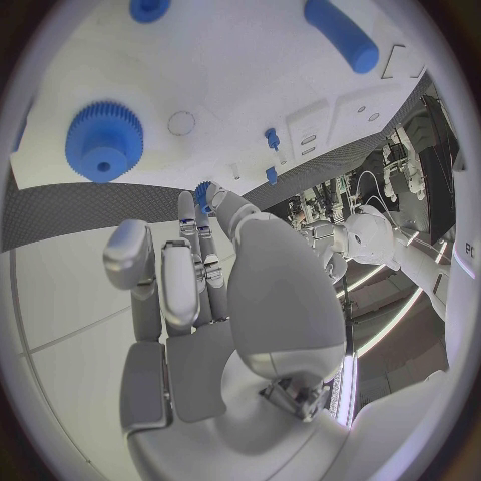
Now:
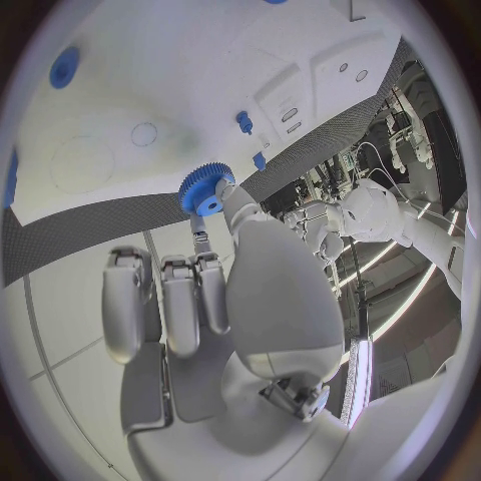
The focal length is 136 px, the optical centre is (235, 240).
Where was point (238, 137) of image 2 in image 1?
[261, 151]
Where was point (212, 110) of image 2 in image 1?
[249, 121]
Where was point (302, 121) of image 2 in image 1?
[316, 147]
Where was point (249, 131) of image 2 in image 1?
[275, 148]
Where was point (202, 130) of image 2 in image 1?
[234, 136]
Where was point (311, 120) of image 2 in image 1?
[323, 147]
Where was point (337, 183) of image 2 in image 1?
[331, 205]
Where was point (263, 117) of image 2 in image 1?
[286, 137]
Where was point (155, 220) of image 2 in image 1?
[160, 215]
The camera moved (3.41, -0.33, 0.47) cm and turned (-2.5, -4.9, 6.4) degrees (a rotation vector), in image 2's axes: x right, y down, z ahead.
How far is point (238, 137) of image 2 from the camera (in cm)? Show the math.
In image 1: (261, 151)
Lens distortion: too large to triangulate
Estimated depth: about 16.2 cm
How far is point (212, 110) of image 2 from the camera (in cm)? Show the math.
In image 1: (249, 121)
Lens distortion: too large to triangulate
Estimated depth: about 10.5 cm
